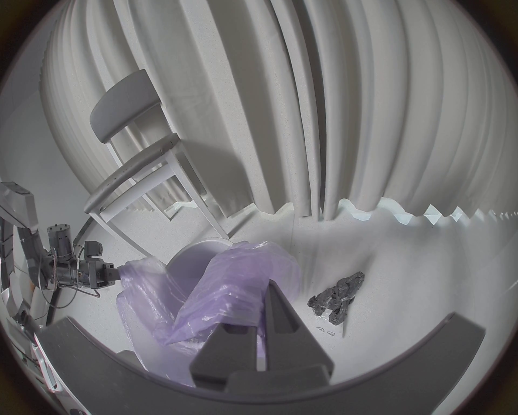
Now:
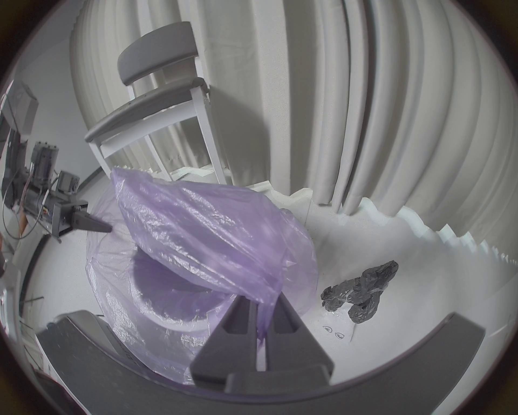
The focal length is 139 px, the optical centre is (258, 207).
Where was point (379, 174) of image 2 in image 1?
[352, 178]
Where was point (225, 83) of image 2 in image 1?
[192, 132]
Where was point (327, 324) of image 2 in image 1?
[318, 325]
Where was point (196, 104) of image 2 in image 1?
[172, 166]
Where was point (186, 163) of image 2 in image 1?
[177, 199]
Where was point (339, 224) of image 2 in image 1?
[324, 230]
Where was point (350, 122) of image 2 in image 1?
[309, 149]
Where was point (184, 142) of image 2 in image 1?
[171, 182]
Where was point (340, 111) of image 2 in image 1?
[297, 141]
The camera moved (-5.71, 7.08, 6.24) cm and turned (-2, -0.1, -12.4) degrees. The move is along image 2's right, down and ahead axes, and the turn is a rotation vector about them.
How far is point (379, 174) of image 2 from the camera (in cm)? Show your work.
In image 1: (352, 178)
Lens distortion: too large to triangulate
Estimated depth ≈ 38.0 cm
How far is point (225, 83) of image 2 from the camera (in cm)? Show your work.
In image 1: (192, 132)
Lens distortion: too large to triangulate
Estimated depth ≈ 32.3 cm
